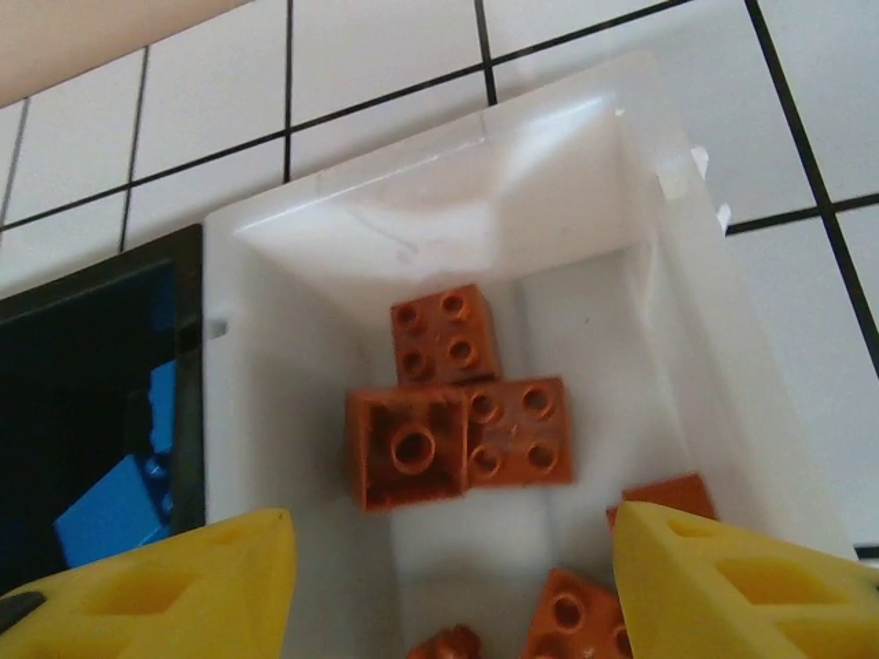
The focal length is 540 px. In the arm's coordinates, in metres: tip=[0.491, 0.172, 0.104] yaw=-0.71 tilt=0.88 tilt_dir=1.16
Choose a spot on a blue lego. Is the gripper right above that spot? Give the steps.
Blue lego: at (114, 518)
Spot straight below the gripper: (542, 537)
Error right in the picture ≈ -0.139 m
Error up in the picture ≈ 0.007 m
Picture right, in the arm's axes = (cos(yaw), sin(yaw)) = (cos(-0.71), sin(-0.71)) = (0.758, -0.652)
Picture up, in the arm's axes = (-sin(yaw), cos(yaw)) = (0.652, 0.758)
Move = error right · picture right + error up · picture up = -0.139 · (0.758, -0.652) + 0.007 · (0.652, 0.758) = (-0.101, 0.096) m
Goal = tip + move = (0.491, 0.172) + (-0.101, 0.096) = (0.390, 0.268) m
Distance to move = √((-0.101)² + 0.096²) = 0.139 m
Lined up (within 0.02 m)? 0.139 ≥ 0.02, so no
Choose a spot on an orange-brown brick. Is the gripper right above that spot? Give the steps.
Orange-brown brick: at (519, 424)
Spot straight below the gripper: (542, 537)
Error right in the picture ≈ 0.000 m
Error up in the picture ≈ 0.030 m
Picture right, in the arm's axes = (cos(yaw), sin(yaw)) = (cos(-0.71), sin(-0.71)) = (0.758, -0.652)
Picture up, in the arm's axes = (-sin(yaw), cos(yaw)) = (0.652, 0.758)
Move = error right · picture right + error up · picture up = 0.000 · (0.758, -0.652) + 0.030 · (0.652, 0.758) = (0.020, 0.023) m
Goal = tip + move = (0.491, 0.172) + (0.020, 0.023) = (0.511, 0.195) m
Distance to move = √(0.020² + 0.023²) = 0.030 m
Lined up (within 0.02 m)? 0.030 ≥ 0.02, so no
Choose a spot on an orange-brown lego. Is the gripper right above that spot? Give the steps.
Orange-brown lego: at (444, 330)
Spot straight below the gripper: (542, 537)
Error right in the picture ≈ -0.022 m
Error up in the picture ≈ 0.063 m
Picture right, in the arm's axes = (cos(yaw), sin(yaw)) = (cos(-0.71), sin(-0.71)) = (0.758, -0.652)
Picture up, in the arm's axes = (-sin(yaw), cos(yaw)) = (0.652, 0.758)
Move = error right · picture right + error up · picture up = -0.022 · (0.758, -0.652) + 0.063 · (0.652, 0.758) = (0.024, 0.062) m
Goal = tip + move = (0.491, 0.172) + (0.024, 0.062) = (0.515, 0.234) m
Distance to move = √(0.024² + 0.062²) = 0.066 m
Lined up (within 0.02 m)? 0.066 ≥ 0.02, so no
